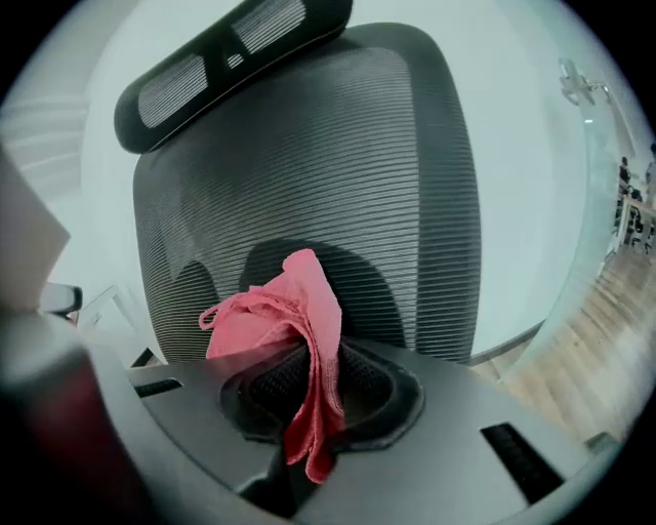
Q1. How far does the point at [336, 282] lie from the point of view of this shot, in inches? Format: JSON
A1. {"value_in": 4.6}

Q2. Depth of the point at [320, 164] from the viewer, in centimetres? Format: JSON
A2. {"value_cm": 11.5}

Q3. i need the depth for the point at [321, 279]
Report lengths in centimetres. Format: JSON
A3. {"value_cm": 9.8}

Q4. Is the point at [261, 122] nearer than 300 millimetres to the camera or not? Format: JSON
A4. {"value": true}

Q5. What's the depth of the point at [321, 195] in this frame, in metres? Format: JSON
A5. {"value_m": 0.117}

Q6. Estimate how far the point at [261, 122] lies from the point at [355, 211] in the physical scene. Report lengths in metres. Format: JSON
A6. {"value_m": 0.138}

